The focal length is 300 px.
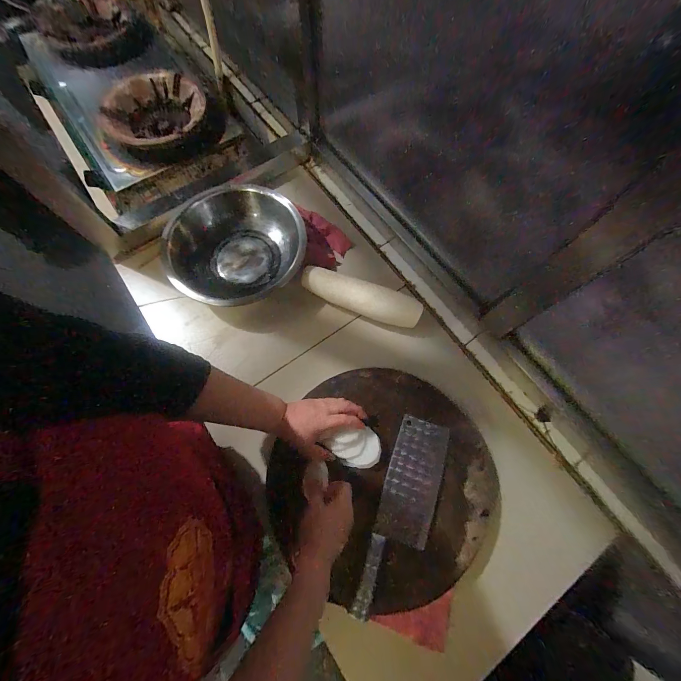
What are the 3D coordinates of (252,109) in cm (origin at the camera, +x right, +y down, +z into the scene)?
(-24.3, -63.4, 82.0)

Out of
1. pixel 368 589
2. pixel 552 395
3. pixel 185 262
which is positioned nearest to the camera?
pixel 368 589

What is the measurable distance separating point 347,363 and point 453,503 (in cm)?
31.3

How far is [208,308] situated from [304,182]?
1.281ft

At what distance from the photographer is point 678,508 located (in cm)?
49.0

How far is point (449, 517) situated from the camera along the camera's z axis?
0.496 meters

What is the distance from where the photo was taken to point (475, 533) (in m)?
0.485

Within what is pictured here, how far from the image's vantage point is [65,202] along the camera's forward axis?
57.8cm

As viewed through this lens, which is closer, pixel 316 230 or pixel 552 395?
pixel 552 395

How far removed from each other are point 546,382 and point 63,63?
1493 millimetres

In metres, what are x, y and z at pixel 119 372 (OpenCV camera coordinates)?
(-0.294, 0.042, 0.400)

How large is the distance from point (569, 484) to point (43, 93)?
5.498 feet

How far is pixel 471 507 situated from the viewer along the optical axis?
497 mm

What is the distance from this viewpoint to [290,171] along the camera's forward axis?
29.78 inches

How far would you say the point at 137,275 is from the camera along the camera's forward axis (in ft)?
2.182

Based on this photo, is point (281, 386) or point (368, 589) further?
point (281, 386)

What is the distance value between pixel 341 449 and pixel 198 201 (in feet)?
1.897

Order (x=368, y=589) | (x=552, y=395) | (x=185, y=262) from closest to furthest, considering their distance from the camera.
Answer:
(x=368, y=589)
(x=552, y=395)
(x=185, y=262)

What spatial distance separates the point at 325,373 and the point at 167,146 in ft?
2.146

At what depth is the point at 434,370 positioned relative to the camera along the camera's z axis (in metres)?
0.623

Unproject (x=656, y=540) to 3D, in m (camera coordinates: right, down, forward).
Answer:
(0.525, 0.331, 0.493)

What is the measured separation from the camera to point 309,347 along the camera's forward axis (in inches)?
24.62
